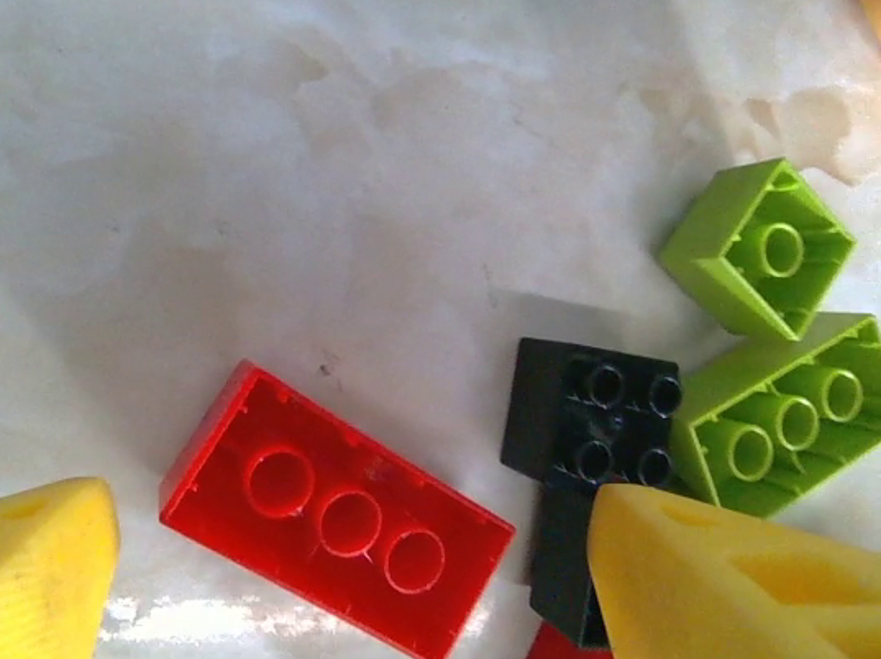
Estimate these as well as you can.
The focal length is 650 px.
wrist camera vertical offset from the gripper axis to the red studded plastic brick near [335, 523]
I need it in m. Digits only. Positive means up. -0.028
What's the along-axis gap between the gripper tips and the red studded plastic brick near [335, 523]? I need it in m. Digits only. 0.024
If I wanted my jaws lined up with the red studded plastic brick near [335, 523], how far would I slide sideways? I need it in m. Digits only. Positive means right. -0.004
